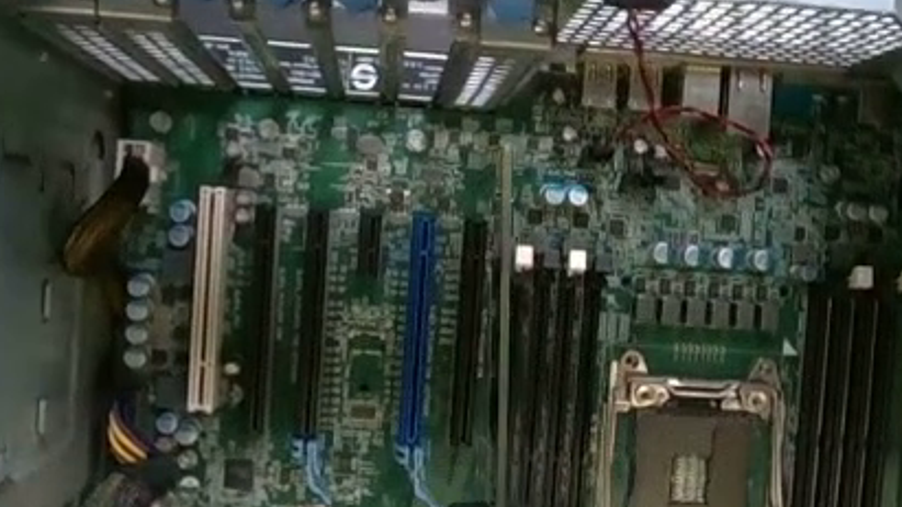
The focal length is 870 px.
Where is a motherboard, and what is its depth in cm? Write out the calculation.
Pixel: (398, 314)
Endpoints: (117, 365), (805, 332)
Span in pixels = √((805 − 117)² + (365 − 332)²) = 689 px
Real span ≈ 28.0 cm
Depth = focal length × real span / span in pixels = 870 × 28.0 / 689 = 35.4 cm
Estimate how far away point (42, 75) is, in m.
0.269
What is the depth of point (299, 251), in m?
0.345
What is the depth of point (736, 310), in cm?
35.1
